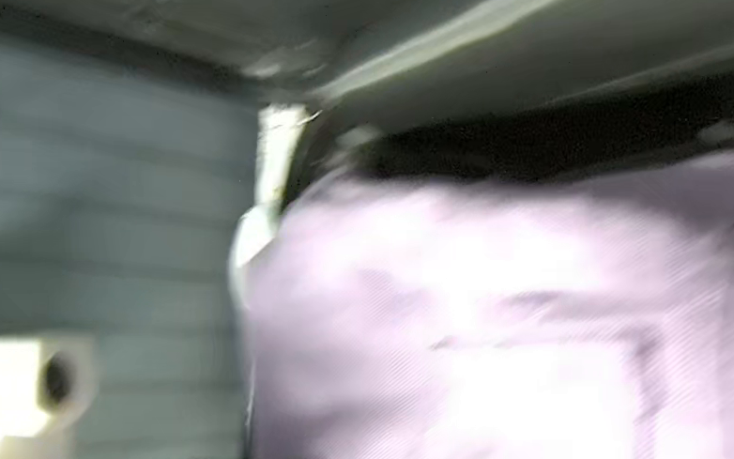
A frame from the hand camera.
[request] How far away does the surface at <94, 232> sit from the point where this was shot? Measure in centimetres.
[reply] 73.1 cm
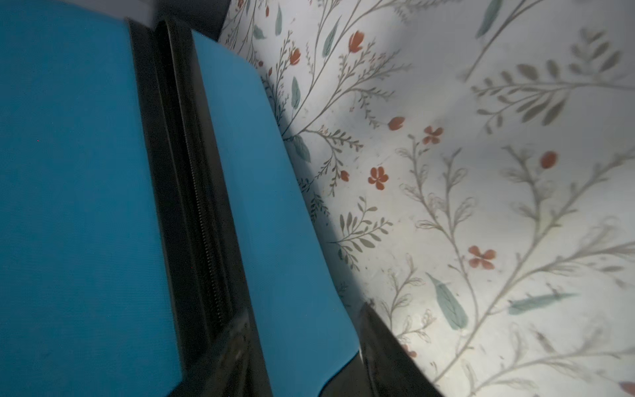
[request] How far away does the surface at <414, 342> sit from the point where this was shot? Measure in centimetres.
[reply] 16.1 cm
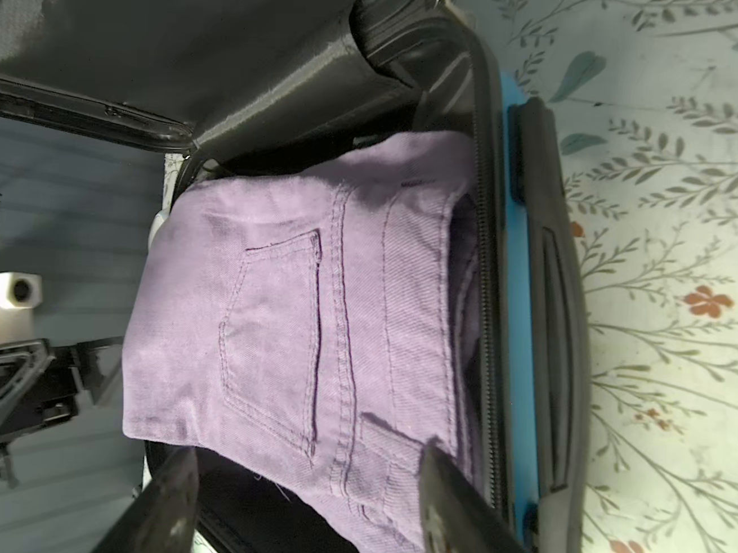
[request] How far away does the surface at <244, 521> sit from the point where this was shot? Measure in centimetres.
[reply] 29.9 cm
